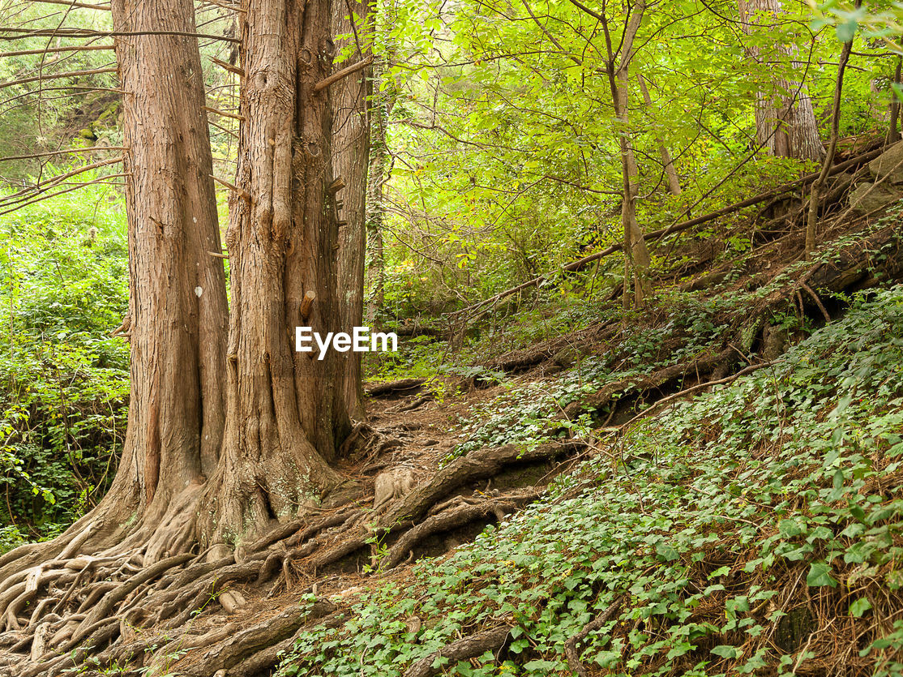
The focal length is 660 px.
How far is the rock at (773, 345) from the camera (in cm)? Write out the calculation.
Endpoints: (768, 324), (768, 361)
True size ≈ 28.9 cm
Apparent size = 361 - 324 = 37 px
Distance from the camera = focal length · true size / apparent size = 660 · 28.9 / 37 = 515.5 cm
